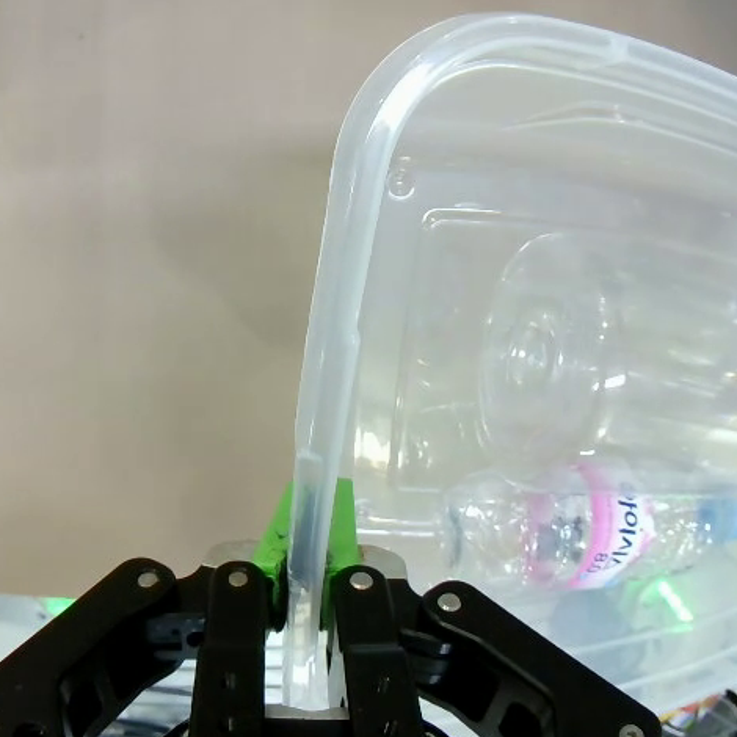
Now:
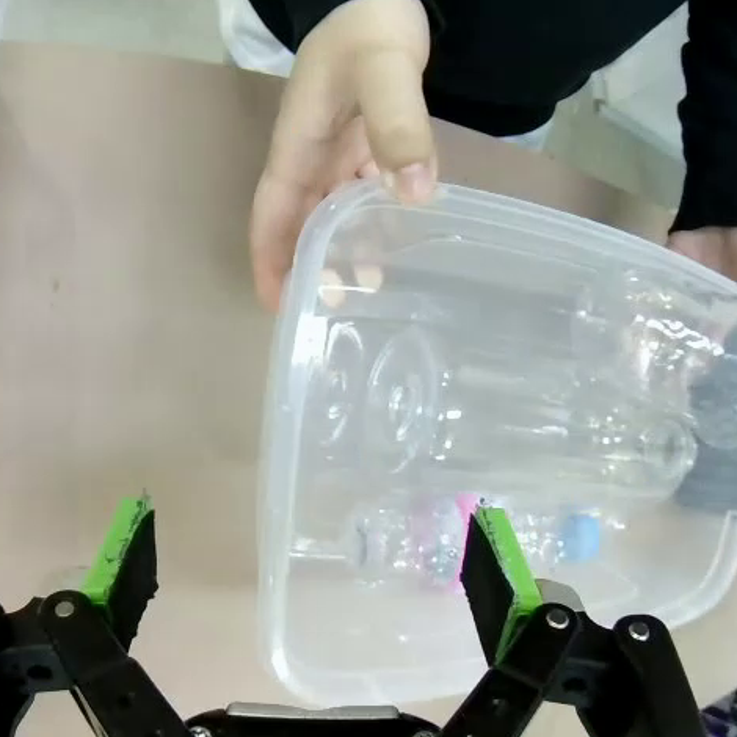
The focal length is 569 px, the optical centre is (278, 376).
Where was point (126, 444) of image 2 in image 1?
[154, 37]
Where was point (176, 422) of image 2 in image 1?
[212, 10]
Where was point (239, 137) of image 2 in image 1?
out of view
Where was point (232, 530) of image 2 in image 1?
[285, 128]
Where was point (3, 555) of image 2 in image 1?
[13, 183]
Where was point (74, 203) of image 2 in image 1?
out of view
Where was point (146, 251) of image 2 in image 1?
out of view
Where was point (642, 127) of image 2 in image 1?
out of view
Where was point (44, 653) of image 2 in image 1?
on the gripper
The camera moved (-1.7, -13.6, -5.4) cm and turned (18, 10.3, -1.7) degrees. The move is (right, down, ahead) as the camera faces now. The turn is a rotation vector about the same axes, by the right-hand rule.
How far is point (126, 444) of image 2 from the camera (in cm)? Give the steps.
Match in image 1: (154, 37)
Lens distortion: too large to triangulate
Depth by eye ≈ 33.9 cm
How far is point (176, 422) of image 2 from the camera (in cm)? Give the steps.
Match in image 1: (212, 10)
Lens distortion: too large to triangulate
Depth by eye ≈ 34.8 cm
